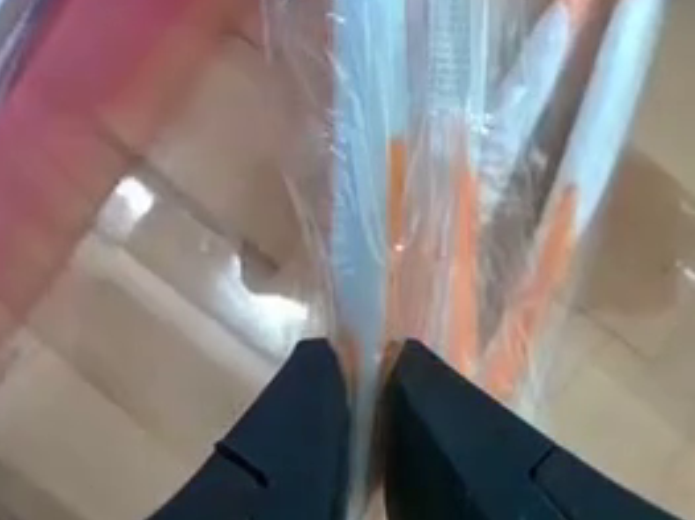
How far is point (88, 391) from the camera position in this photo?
0.222 m

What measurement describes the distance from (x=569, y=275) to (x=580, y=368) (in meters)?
0.023

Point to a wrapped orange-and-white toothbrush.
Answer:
(368, 88)

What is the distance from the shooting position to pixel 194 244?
212mm

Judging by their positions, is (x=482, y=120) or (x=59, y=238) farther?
(x=59, y=238)

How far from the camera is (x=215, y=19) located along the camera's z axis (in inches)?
7.90

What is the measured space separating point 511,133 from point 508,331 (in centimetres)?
4.5

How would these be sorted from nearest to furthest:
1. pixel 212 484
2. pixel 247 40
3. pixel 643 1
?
1. pixel 212 484
2. pixel 643 1
3. pixel 247 40

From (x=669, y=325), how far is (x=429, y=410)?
133 mm

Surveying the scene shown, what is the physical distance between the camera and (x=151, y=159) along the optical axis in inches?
8.23

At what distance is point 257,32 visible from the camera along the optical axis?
201 millimetres

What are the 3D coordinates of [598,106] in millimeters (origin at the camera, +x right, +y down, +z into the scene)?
(53, -33, 185)

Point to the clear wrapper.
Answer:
(360, 310)

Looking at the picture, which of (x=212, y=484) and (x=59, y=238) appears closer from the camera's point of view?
(x=212, y=484)

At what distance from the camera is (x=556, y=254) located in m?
0.196

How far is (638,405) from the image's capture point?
0.673ft

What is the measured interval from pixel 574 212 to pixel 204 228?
0.087 m

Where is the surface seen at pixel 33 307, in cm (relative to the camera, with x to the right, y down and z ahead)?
(-8.2, 1.2, 22.0)

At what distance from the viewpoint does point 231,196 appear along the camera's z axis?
20.8cm
